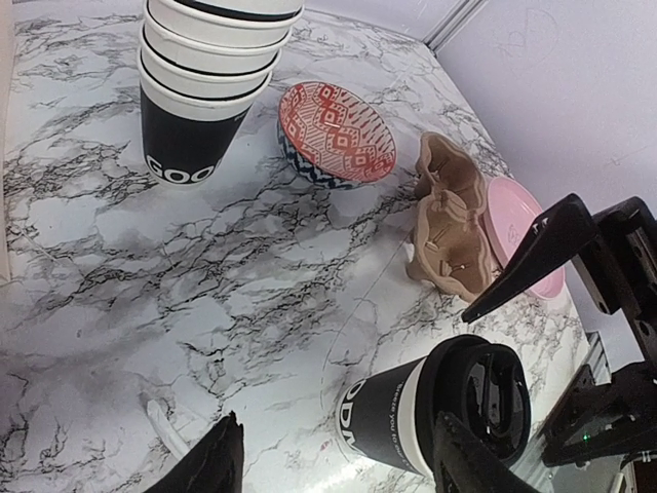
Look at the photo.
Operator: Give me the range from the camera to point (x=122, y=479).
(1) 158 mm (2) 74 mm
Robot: 1
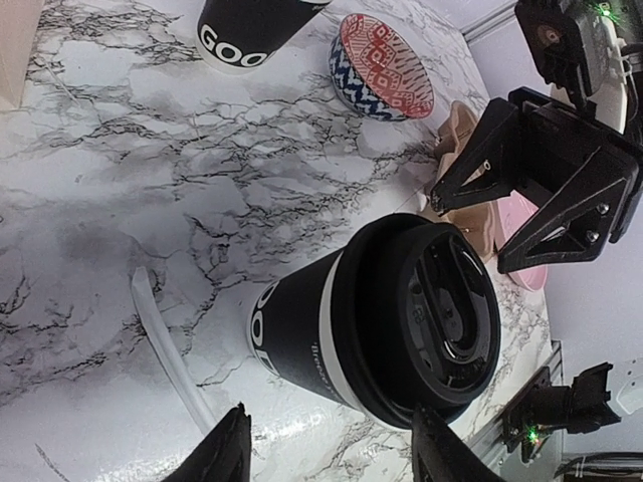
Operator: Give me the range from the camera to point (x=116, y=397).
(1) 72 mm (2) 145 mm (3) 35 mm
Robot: 2
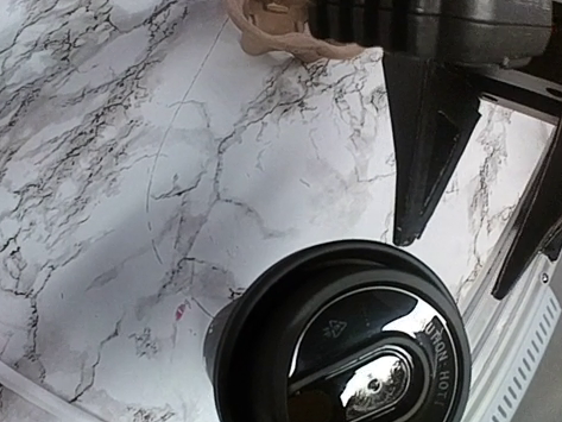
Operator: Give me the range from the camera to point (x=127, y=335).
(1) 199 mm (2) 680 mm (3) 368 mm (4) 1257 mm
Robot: 1
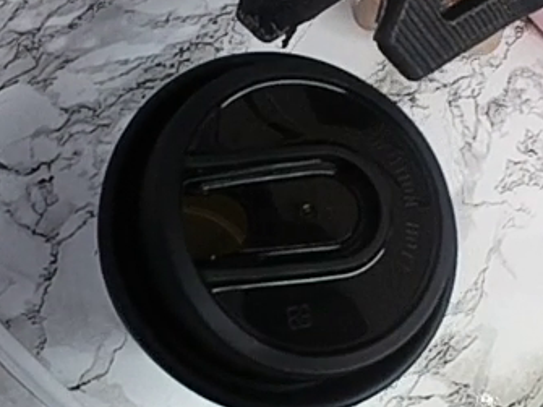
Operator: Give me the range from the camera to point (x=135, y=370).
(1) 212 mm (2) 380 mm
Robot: 1
